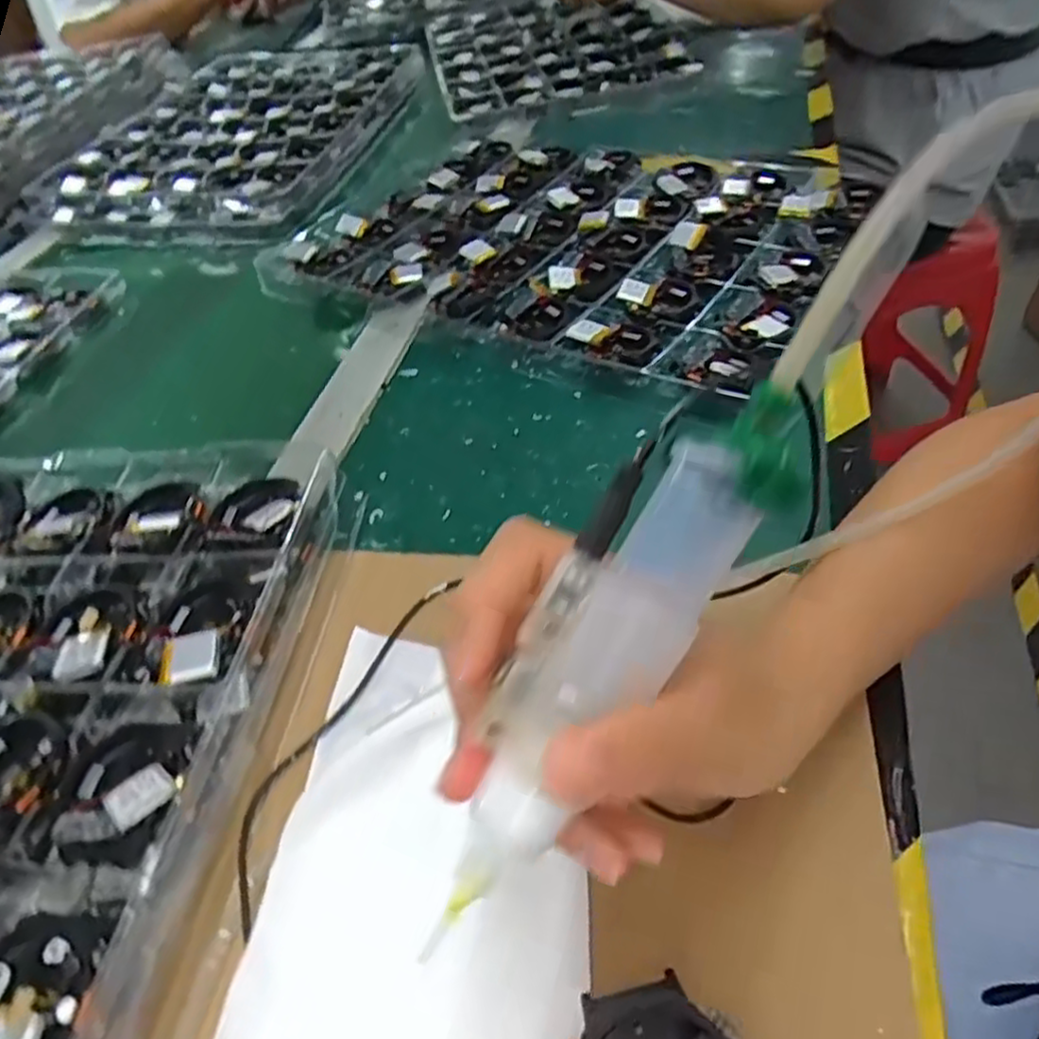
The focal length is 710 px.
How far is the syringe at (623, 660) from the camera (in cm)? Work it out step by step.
Opposite edges: (819, 457), (423, 950)
True span ≈ 15.5 cm
Span in the image = √((819 − 423)² + (950 − 457)²) = 632 px
Depth = focal length × true span / span in the image = 710 × 15.5 / 632 = 17.4 cm
